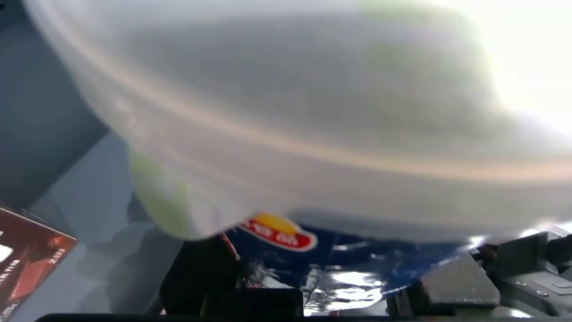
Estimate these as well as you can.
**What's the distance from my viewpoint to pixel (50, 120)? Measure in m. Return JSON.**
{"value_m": 0.257}

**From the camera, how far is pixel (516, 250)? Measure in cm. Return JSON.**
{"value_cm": 32.1}

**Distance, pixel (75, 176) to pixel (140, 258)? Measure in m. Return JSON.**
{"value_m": 0.089}

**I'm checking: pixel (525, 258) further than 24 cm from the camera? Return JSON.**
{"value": true}

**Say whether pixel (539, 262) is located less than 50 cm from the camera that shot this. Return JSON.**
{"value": true}

